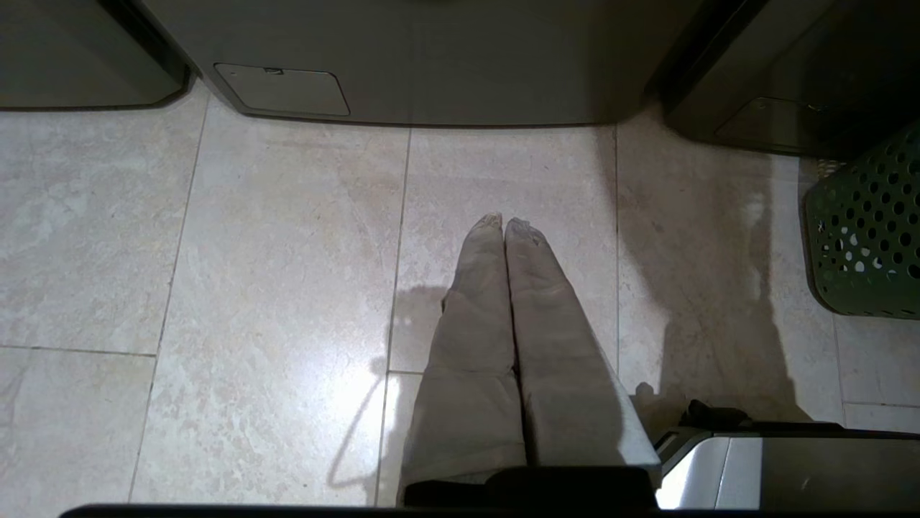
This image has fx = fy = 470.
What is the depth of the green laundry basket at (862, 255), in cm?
62.7
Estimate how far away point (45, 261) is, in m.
0.702
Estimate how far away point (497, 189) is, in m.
0.735
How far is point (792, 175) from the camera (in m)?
0.741
